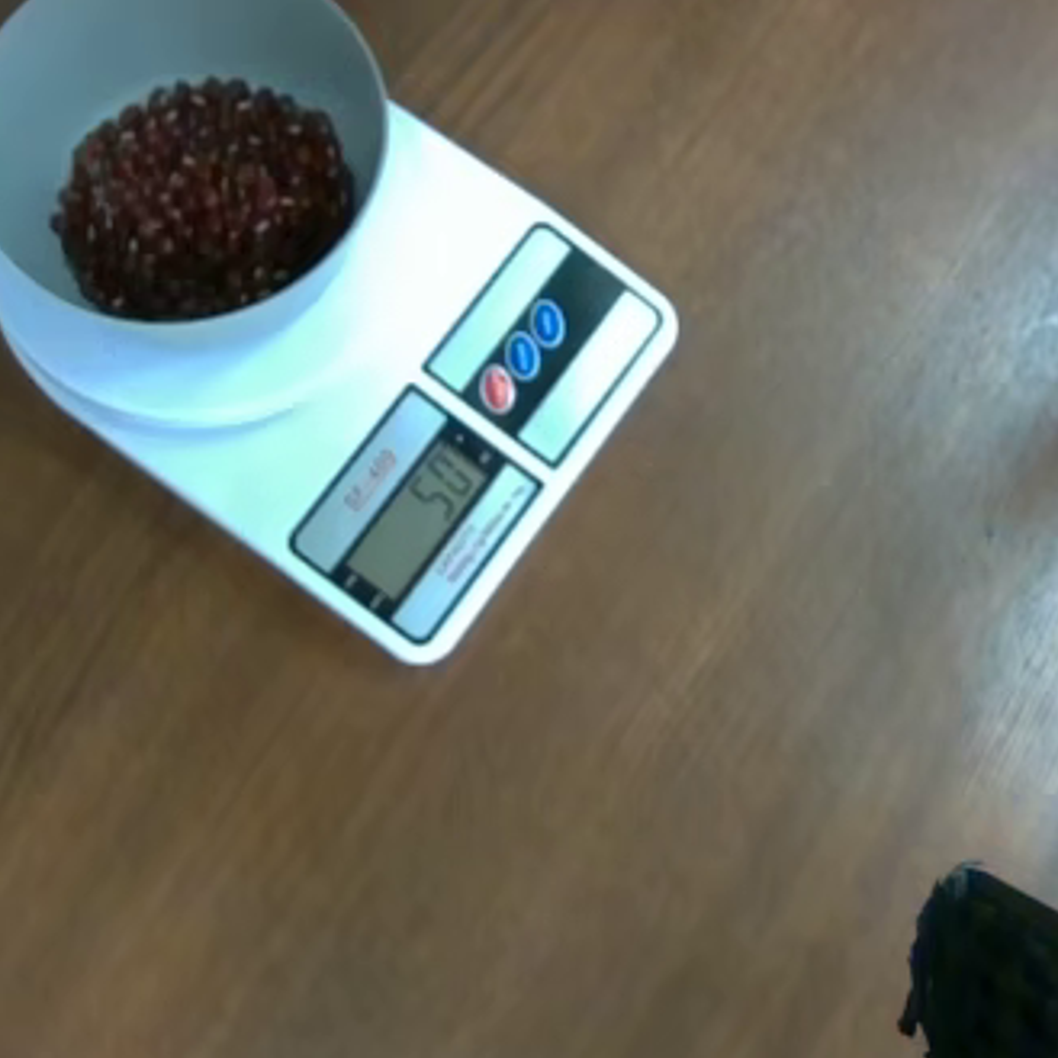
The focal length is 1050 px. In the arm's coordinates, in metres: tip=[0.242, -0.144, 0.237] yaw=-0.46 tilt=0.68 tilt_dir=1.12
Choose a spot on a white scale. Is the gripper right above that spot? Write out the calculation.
White scale: at (387, 458)
Going straight down, the gripper lands at: (451, 824)
Offset right in the image ~ -0.022 m
Offset up in the image ~ 0.116 m
Image right, in the arm's axes = (cos(yaw), sin(yaw)) = (cos(-0.46), sin(-0.46)) = (0.896, -0.444)
Image up, in the arm's axes = (-sin(yaw), cos(yaw)) = (0.444, 0.896)
Move = offset right * image right + offset up * image up = -0.022 * (0.896, -0.444) + 0.116 * (0.444, 0.896) = (0.032, 0.114) m
Goal = tip + move = (0.242, -0.144) + (0.032, 0.114) = (0.274, -0.030) m
Distance to move = sqrt(0.032**2 + 0.114**2) = 0.118 m
Lined up (within 0.02 m)? 0.118 >= 0.02, so no
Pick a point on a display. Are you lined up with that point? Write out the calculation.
Display: at (442, 487)
Going straight down, the gripper lands at: (451, 824)
Offset right in the image ~ -0.004 m
Offset up in the image ~ 0.107 m
Image right, in the arm's axes = (cos(yaw), sin(yaw)) = (cos(-0.46), sin(-0.46)) = (0.896, -0.444)
Image up, in the arm's axes = (-sin(yaw), cos(yaw)) = (0.444, 0.896)
Move = offset right * image right + offset up * image up = -0.004 * (0.896, -0.444) + 0.107 * (0.444, 0.896) = (0.044, 0.098) m
Goal = tip + move = (0.242, -0.144) + (0.044, 0.098) = (0.286, -0.046) m
Distance to move = sqrt(0.044**2 + 0.098**2) = 0.107 m
Lined up (within 0.02 m)? 0.107 >= 0.02, so no
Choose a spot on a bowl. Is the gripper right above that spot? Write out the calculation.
Bowl: at (120, 33)
Going straight down, the gripper lands at: (451, 824)
Offset right in the image ~ -0.103 m
Offset up in the image ~ 0.238 m
Image right, in the arm's axes = (cos(yaw), sin(yaw)) = (cos(-0.46), sin(-0.46)) = (0.896, -0.444)
Image up, in the arm's axes = (-sin(yaw), cos(yaw)) = (0.444, 0.896)
Move = offset right * image right + offset up * image up = -0.103 * (0.896, -0.444) + 0.238 * (0.444, 0.896) = (0.013, 0.259) m
Goal = tip + move = (0.242, -0.144) + (0.013, 0.259) = (0.255, 0.115) m
Distance to move = sqrt(0.013**2 + 0.259**2) = 0.259 m
Lined up (within 0.02 m)? 0.259 >= 0.02, so no
